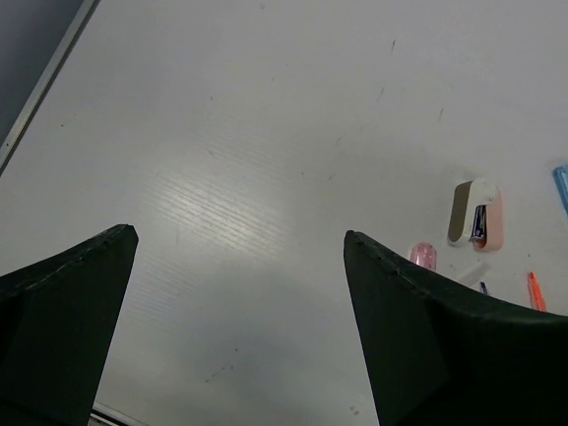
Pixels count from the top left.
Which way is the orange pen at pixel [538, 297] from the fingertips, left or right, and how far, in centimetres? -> right 27.4
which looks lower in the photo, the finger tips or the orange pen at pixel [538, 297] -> the orange pen at pixel [538, 297]
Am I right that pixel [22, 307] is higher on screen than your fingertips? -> no
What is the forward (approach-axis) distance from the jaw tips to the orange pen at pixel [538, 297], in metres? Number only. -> 0.073
